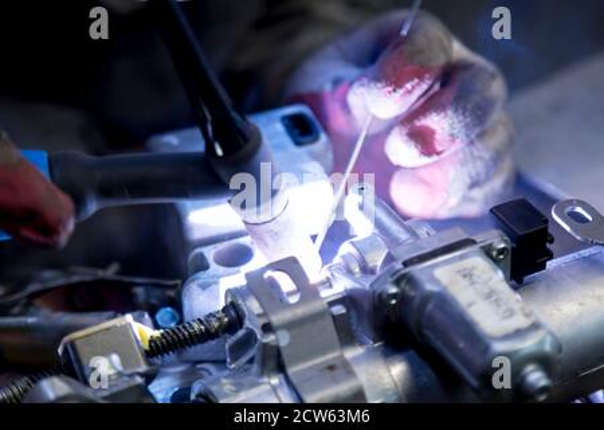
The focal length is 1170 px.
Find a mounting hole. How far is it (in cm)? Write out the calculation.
Location: (234, 255)
Edges: (214, 258), (253, 253)
Size in the image = sqrt((253 - 214)^2 + (258 - 253)^2) = 39 px
Actual size: about 1.8 cm
Depth = focal length * actual size / size in the image = 1170 * 1.8 / 39 = 54.0 cm
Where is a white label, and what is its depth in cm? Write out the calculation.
Location: (485, 297)
Edges: (448, 265), (524, 328)
Size in the image = sqrt((524 - 448)^2 + (328 - 265)^2) = 99 px
Actual size: about 3.4 cm
Depth = focal length * actual size / size in the image = 1170 * 3.4 / 99 = 40.2 cm
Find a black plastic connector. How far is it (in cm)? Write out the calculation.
Location: (525, 237)
Edges: (516, 200), (533, 273)
Size in the image = sqrt((533 - 516)^2 + (273 - 200)^2) = 75 px
Actual size: about 2.9 cm
Depth = focal length * actual size / size in the image = 1170 * 2.9 / 75 = 45.2 cm
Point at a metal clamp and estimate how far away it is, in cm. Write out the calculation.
Location: (306, 337)
Edges: (269, 265), (340, 401)
Size in the image = sqrt((340 - 269)^2 + (401 - 265)^2) = 153 px
Actual size: about 5.5 cm
Depth = focal length * actual size / size in the image = 1170 * 5.5 / 153 = 42.1 cm
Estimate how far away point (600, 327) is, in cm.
45.0
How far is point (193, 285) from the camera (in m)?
0.495
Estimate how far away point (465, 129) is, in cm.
63.0
